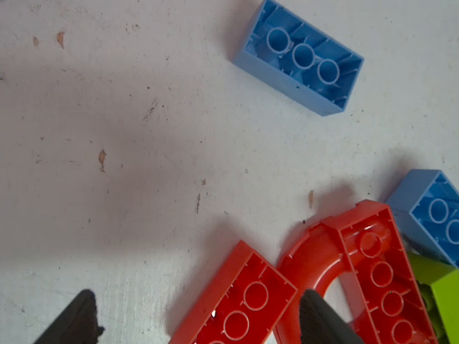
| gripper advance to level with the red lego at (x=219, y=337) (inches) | 1.1 |
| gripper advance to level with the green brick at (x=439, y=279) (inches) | 1.8 |
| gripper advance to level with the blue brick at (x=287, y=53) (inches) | 4.0 |
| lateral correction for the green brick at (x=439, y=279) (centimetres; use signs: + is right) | 12.9 |
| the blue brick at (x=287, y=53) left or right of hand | right |
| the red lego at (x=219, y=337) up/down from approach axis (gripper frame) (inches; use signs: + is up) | -2.3 |
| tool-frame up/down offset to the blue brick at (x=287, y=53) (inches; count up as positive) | 2.2 |
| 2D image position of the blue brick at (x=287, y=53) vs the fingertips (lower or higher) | higher |
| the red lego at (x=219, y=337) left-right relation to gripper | right |
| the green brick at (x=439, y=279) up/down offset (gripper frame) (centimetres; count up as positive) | -4.3 |
